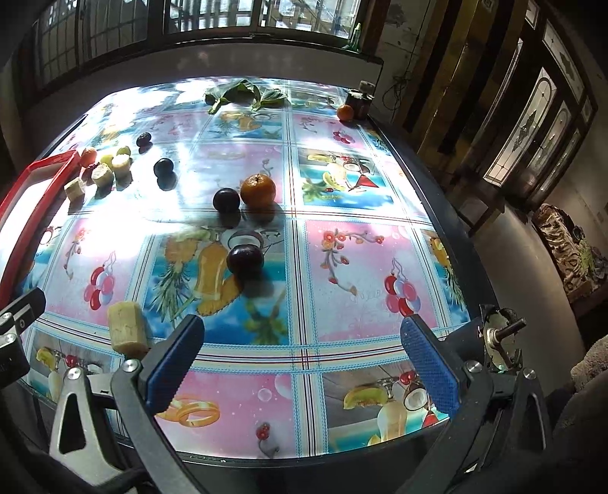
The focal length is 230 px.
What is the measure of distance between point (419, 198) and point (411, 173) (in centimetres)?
6.0

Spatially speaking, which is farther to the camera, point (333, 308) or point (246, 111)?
point (246, 111)

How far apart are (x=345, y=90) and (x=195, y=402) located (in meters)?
0.719

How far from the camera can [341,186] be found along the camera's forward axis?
0.948ft

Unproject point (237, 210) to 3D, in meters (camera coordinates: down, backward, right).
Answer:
(-0.042, -0.236, -0.067)

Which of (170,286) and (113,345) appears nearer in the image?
(113,345)

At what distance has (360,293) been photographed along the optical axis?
0.203m

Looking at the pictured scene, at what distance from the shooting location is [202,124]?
0.344 meters

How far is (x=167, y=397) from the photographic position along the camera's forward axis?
0.062 m

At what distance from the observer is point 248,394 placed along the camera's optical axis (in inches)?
5.43

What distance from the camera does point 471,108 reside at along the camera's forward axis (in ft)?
3.074

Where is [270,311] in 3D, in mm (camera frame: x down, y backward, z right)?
(48, -181, -24)

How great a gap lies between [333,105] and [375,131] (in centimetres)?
14.1

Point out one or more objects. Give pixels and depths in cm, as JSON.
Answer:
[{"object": "plum", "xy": [226, 200], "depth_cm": 22.2}, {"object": "sugarcane chunk", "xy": [127, 329], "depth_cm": 12.4}]

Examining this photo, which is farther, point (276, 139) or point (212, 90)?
point (212, 90)

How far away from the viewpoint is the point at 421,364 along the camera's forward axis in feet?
0.270

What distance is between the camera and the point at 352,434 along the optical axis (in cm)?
12.8

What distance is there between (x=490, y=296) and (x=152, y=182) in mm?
458
